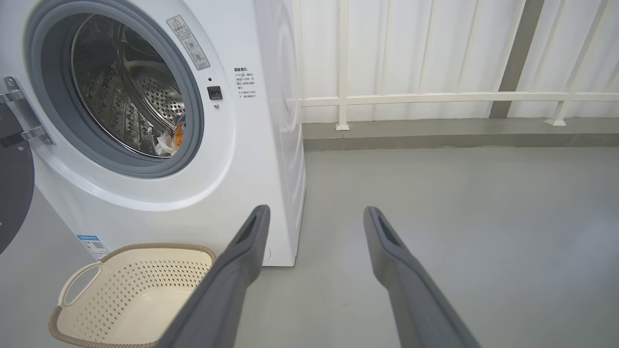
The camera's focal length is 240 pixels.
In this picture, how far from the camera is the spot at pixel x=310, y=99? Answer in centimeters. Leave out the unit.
110.3
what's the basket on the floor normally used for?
carrying or holding laundry
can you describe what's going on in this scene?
a white front-loading machine stands on a smooth grey floor with its round door open and a little something orange and white inside the drum. an empty cream basket sits on the floor in front of it, and a pale railing runs along the back. two dark gripper fingers reach in from the bottom of the view.
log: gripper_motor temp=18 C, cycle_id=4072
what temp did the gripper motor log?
18 C
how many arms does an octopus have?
eight
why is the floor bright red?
it isn't red, it's grey
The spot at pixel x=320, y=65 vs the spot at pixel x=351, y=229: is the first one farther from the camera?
yes
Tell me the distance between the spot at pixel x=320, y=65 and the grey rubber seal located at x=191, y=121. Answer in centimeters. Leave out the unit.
80.7
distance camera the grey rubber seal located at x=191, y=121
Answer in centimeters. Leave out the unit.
42.8
